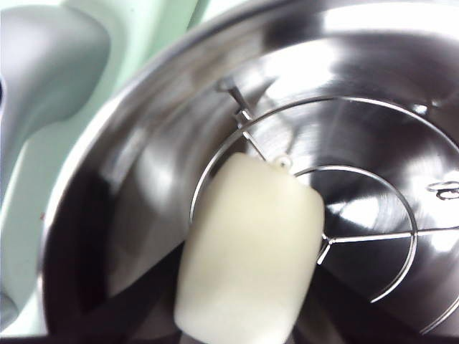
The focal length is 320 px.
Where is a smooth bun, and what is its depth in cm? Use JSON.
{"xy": [247, 254], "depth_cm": 8.0}
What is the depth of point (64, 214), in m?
0.095
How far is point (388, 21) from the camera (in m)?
0.099
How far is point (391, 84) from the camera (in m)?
0.123
